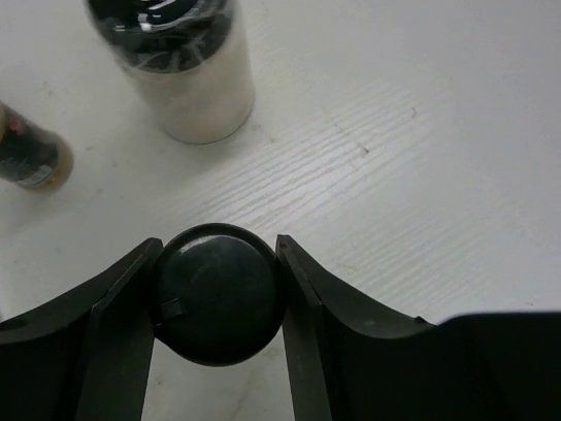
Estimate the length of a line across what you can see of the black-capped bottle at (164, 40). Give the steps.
True span ≈ 5.5 cm
Edges: (115, 51), (242, 23)
Span in pixels = √((242 - 115)² + (51 - 23)²) = 130 px
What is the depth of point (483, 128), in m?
0.235
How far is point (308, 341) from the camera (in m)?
0.086
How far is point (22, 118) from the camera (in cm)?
21.5
